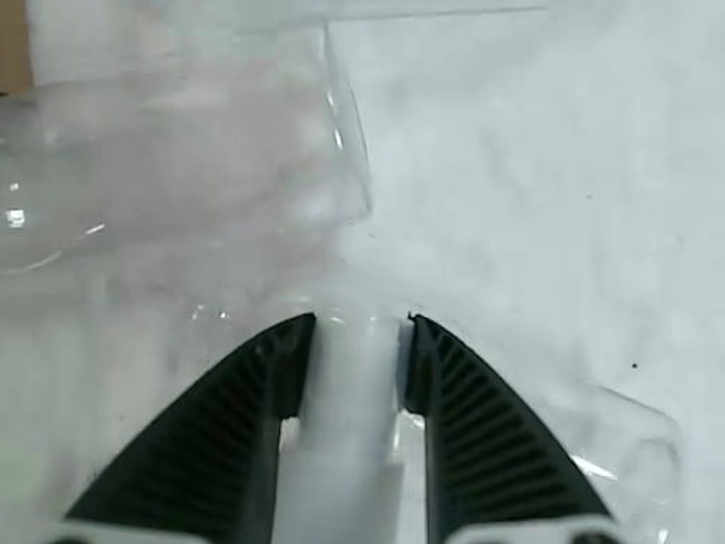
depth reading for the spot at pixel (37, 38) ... 15.5 centimeters
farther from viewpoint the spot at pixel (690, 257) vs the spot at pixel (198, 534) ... the spot at pixel (690, 257)
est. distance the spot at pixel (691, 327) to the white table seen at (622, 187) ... 4.0 centimeters
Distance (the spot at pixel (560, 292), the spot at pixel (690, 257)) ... 3.3 centimeters
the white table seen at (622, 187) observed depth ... 15.4 centimeters
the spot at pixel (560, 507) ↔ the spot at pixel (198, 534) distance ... 4.7 centimeters
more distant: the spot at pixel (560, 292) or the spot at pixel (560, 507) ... the spot at pixel (560, 292)
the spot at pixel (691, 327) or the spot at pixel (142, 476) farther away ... the spot at pixel (691, 327)
